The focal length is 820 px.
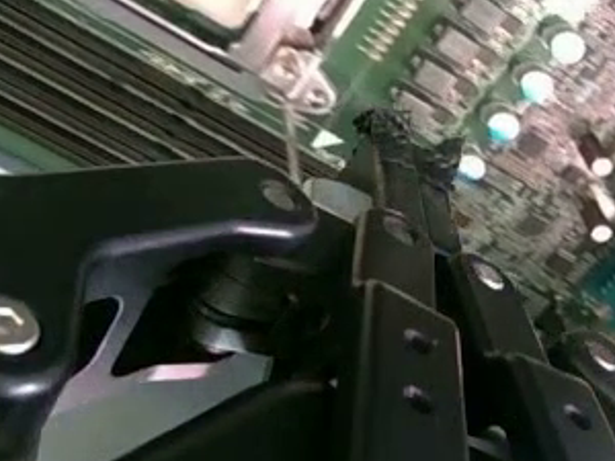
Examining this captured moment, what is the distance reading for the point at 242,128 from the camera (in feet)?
0.738

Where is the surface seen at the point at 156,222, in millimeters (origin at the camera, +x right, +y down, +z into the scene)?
(-17, -1, 96)

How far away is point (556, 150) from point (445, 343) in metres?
0.147

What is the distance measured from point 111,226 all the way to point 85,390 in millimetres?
19

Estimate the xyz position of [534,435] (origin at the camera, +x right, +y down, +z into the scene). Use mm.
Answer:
(24, 22, 87)

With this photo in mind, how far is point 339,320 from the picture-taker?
0.100 m

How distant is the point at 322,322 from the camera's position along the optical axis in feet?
0.360

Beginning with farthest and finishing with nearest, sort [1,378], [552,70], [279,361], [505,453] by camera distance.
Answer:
[552,70] > [279,361] > [505,453] > [1,378]

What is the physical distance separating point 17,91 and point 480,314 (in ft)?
0.524

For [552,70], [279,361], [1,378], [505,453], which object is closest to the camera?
[1,378]

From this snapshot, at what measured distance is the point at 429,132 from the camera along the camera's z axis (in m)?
0.225

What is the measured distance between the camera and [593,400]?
0.317 ft

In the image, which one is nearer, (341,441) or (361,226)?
(341,441)

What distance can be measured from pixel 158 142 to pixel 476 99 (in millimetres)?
89

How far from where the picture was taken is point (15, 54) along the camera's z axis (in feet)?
0.714

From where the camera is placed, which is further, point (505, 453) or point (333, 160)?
point (333, 160)

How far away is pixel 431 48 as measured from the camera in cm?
21.1

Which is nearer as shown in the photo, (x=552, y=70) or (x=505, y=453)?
(x=505, y=453)

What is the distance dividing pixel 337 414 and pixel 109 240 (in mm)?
31

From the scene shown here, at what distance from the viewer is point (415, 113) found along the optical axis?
0.216m

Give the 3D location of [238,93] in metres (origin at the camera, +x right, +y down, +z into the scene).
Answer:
(-0.019, -0.037, 0.222)

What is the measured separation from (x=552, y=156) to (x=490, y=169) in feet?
0.057

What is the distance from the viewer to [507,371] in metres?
0.097
